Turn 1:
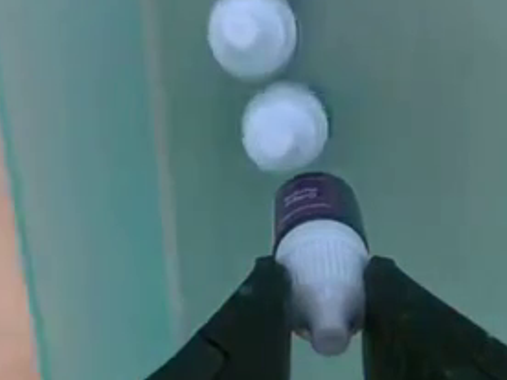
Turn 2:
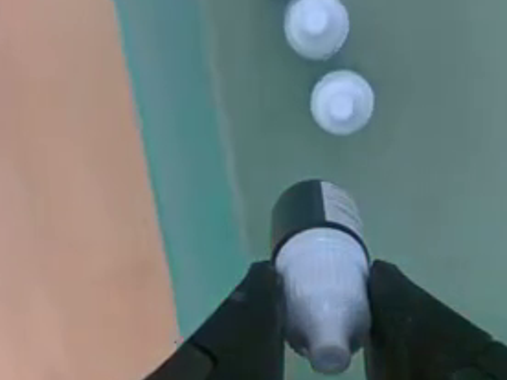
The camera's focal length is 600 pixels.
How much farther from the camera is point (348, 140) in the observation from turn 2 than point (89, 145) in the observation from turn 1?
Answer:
4.0 cm
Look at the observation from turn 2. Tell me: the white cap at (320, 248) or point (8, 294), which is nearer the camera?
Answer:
The white cap at (320, 248)
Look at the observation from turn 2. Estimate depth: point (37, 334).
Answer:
23.6 cm
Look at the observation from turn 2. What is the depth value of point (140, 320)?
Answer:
22.9 cm
